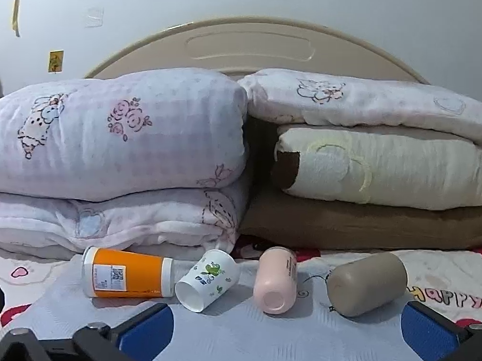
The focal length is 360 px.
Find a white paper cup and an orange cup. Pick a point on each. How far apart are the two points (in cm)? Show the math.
White paper cup: at (214, 274), depth: about 49.7 cm
Orange cup: at (111, 274), depth: about 47.0 cm
Offset in the image plane: about 15.1 cm
Depth offset = 49.7 - 47.0 = 2.7 cm
Distance = sqrt(offset in the image plane^2 + depth offset^2) = sqrt(15.1^2 + 2.7^2) = 15.3 cm
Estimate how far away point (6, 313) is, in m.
0.446
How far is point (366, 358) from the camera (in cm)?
41.6
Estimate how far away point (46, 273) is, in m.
0.579
